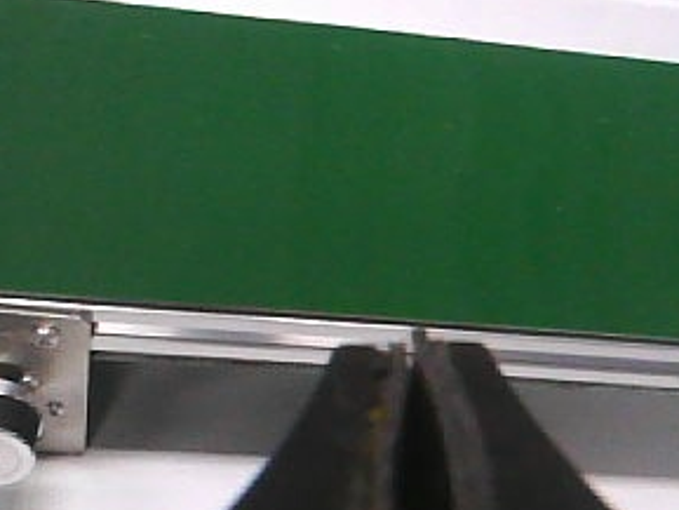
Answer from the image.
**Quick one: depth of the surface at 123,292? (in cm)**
34.5

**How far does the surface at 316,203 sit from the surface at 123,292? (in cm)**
7.2

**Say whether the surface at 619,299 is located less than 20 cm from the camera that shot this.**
no

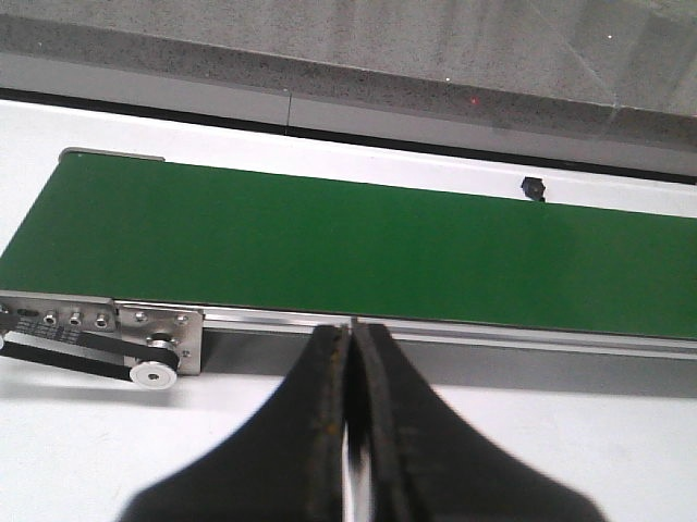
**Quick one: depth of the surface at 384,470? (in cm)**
7.0

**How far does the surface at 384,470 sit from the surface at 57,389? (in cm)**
35.1

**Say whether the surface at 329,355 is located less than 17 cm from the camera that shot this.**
yes

